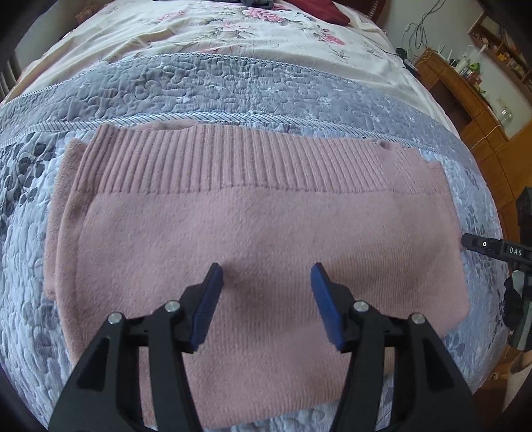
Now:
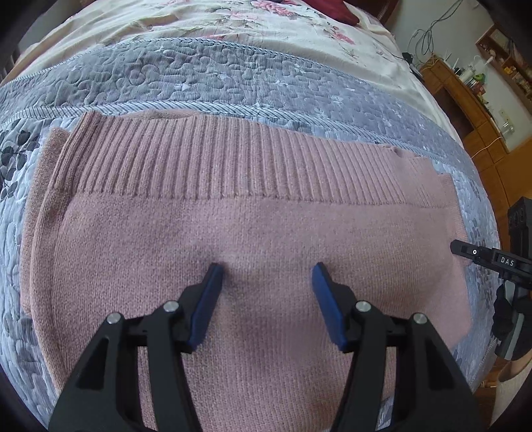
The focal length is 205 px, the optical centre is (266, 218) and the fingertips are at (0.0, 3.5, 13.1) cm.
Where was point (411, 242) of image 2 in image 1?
[396, 224]
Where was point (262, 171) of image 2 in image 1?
[254, 166]
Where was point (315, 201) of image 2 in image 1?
[301, 190]
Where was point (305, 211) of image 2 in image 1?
[293, 198]
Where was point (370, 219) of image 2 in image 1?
[353, 205]
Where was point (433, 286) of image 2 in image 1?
[424, 267]
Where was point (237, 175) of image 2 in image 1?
[233, 170]
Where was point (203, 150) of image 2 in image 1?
[204, 153]
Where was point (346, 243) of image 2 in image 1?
[331, 225]
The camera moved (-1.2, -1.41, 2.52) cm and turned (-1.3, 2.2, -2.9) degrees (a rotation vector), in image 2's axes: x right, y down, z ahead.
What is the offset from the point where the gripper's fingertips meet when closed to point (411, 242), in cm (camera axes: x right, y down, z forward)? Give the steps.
In image 1: (396, 224)
Lens distortion: too large to triangulate
Depth by eye ~ 15.7 cm
Right of the camera ~ 13.7 cm
Down from the camera ~ 2.2 cm
From the fingertips = (right, down, depth) - fingertips = (13.7, 2.2, 15.7) - (0.0, 3.5, 13.1) = (13.7, -1.3, 2.6) cm
Between the fingers? no
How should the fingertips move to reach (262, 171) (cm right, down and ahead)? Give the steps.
In image 1: (254, 166)
Lens distortion: too large to triangulate
Depth by eye ~ 14.3 cm
Right of the camera = (x - centre x) * depth / focal length = (262 - 266) * 14.3 / 205 = -0.3 cm
Down from the camera = (y - centre y) * depth / focal length = (171 - 218) * 14.3 / 205 = -3.3 cm
From the fingertips = (right, down, depth) - fingertips = (-0.3, -3.3, 14.3) - (0.0, 3.5, 13.1) = (-0.3, -6.8, 1.2) cm
Between the fingers? no
